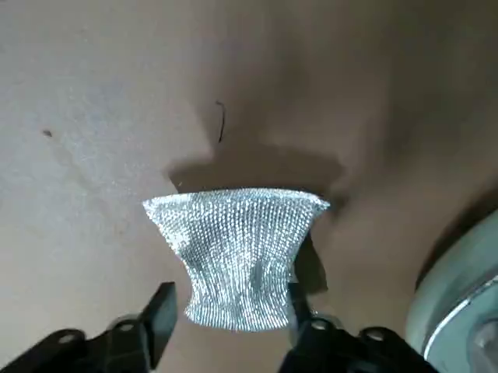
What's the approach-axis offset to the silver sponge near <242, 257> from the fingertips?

Approximately 1.1 centimetres.

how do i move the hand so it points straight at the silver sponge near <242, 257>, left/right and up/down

Right by 0.4 centimetres, up by 1.5 centimetres.

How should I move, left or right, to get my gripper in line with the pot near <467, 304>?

Right.

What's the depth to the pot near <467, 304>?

Approximately 13.9 centimetres.

